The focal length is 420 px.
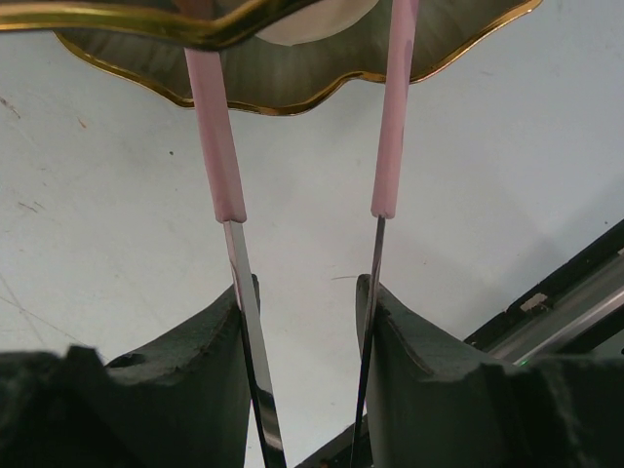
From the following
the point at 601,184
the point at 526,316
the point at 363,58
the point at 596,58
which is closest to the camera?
the point at 363,58

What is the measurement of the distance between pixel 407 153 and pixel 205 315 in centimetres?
13.1

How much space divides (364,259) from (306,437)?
141mm

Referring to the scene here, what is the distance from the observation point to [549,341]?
0.783ft

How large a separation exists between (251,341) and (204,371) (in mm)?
17

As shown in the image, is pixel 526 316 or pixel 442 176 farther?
pixel 526 316

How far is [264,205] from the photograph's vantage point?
0.700 ft

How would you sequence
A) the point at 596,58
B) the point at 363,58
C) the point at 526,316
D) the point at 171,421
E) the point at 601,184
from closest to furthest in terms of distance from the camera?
the point at 171,421 → the point at 363,58 → the point at 596,58 → the point at 601,184 → the point at 526,316

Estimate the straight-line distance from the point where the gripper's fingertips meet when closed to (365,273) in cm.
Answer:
8.3

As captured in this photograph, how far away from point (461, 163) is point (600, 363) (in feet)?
0.582

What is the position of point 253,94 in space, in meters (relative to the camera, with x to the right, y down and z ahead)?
(-0.022, -0.052, 0.155)

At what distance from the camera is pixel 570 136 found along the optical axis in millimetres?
192

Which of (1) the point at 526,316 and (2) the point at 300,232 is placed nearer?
(2) the point at 300,232

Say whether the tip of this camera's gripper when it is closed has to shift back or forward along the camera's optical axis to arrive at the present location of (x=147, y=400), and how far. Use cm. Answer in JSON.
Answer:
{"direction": "back", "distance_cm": 10.9}

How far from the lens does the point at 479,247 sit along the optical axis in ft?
0.713

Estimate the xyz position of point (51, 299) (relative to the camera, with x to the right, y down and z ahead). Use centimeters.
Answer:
(-15.4, 3.9, 24.5)

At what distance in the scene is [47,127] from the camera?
0.202 m

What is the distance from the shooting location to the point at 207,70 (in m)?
0.103

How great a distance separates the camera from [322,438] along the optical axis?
28.3 cm

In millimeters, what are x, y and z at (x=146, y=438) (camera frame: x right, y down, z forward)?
(-16, 20, 41)

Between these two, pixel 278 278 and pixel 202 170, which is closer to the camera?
pixel 202 170

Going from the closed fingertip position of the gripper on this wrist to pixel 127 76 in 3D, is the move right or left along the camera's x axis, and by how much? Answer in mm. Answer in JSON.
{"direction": "left", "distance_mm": 66}

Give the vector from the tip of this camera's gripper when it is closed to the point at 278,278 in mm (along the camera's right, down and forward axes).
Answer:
(-17, 6, 82)

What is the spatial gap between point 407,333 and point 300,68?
108 millimetres

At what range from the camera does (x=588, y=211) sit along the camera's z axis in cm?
20.6

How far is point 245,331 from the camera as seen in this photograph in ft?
0.307

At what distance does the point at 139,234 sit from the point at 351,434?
190mm
